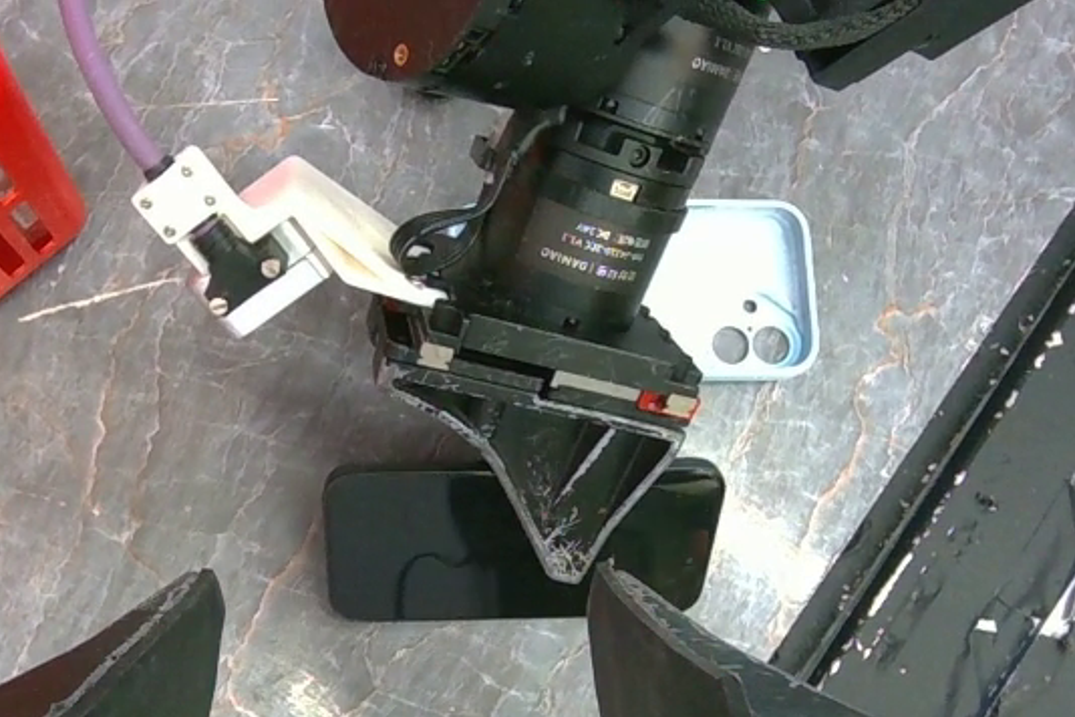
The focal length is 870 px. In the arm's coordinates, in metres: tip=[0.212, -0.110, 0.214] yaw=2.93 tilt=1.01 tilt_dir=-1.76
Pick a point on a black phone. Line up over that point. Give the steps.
Black phone: pixel (429, 550)
Going straight down, the gripper lands at: (421, 592)
Gap right in the image ≈ 0.004 m
Gap up in the image ≈ 0.016 m
Image right, in the arm's axes = (cos(yaw), sin(yaw)) = (cos(2.93), sin(2.93)) = (-0.978, 0.210)
Image up, in the arm's axes = (-sin(yaw), cos(yaw)) = (-0.210, -0.978)
Move = gap right × image right + gap up × image up = 0.004 × (-0.978, 0.210) + 0.016 × (-0.210, -0.978) = (-0.007, -0.015) m
Goal = tip + move = (0.212, -0.110) + (-0.007, -0.015) = (0.205, -0.125) m
Distance to move = √((-0.007)² + (-0.015)²) = 0.017 m
Lined up already (within 0.02 m)? 0.017 < 0.02, so yes
